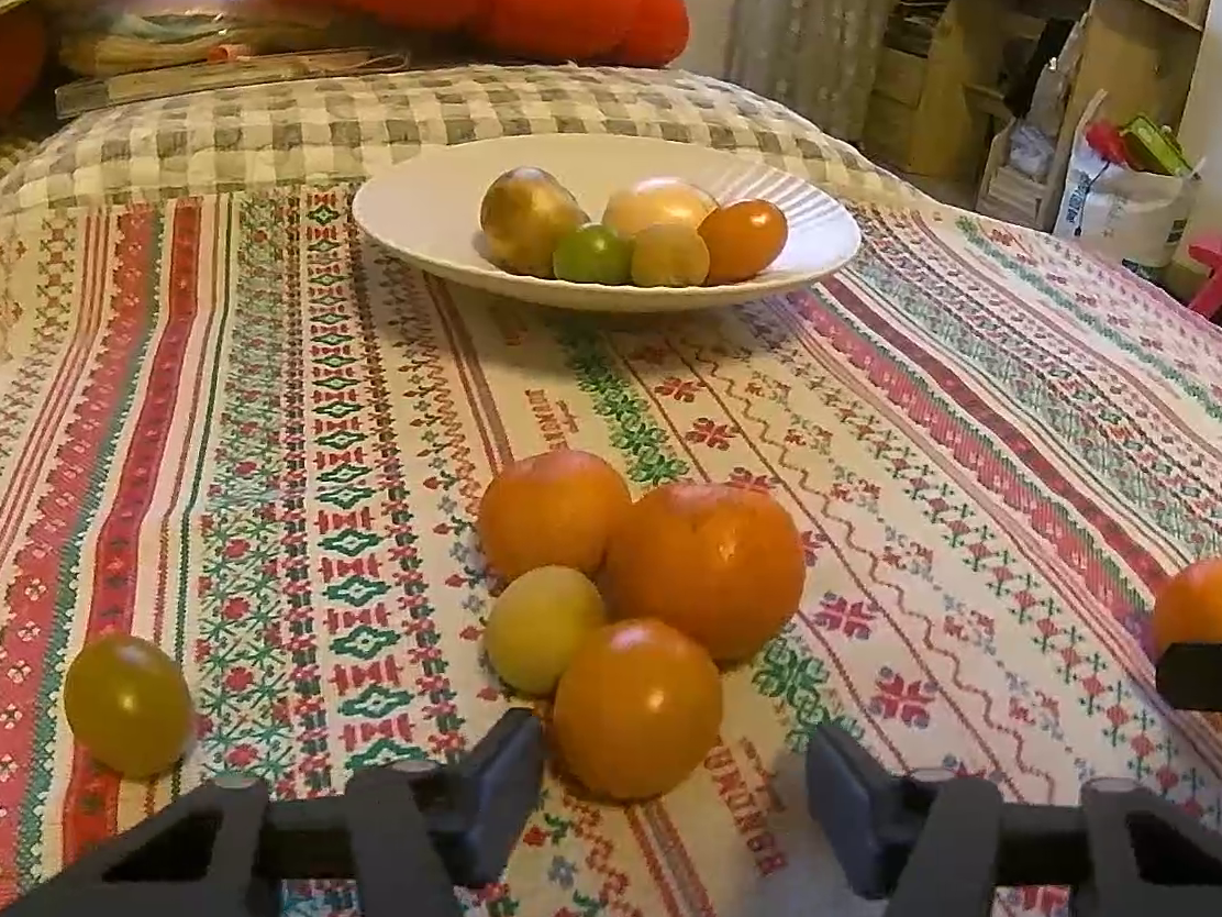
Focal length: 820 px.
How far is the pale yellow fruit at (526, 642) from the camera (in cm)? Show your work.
Real size: about 2.7 cm
Endpoints: (498, 680), (580, 572)
Apparent size = sqrt((580 - 498)^2 + (680 - 572)^2) = 136 px
Depth = focal length * real size / apparent size = 820 * 2.7 / 136 = 16.3 cm
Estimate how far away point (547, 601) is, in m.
0.160
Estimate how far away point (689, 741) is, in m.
0.139
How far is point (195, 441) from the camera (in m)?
0.220
